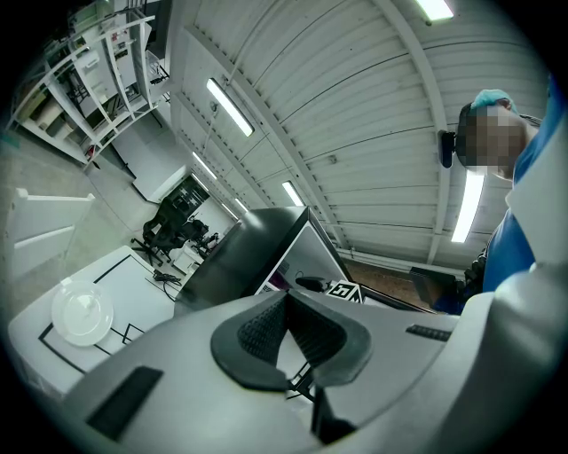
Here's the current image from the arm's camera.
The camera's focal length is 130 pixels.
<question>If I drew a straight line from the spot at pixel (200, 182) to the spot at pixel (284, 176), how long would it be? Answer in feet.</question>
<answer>11.1</answer>
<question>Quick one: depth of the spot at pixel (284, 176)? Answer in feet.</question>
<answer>9.3</answer>
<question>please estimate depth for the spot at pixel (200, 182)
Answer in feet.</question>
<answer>13.8</answer>
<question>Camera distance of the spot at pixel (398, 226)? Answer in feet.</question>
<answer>6.6</answer>
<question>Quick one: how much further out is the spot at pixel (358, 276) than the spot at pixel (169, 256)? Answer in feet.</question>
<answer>1.7</answer>
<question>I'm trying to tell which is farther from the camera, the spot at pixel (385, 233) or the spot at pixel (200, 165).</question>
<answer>spot at pixel (200, 165)</answer>
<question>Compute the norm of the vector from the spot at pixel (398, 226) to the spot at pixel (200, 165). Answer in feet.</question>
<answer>19.3</answer>
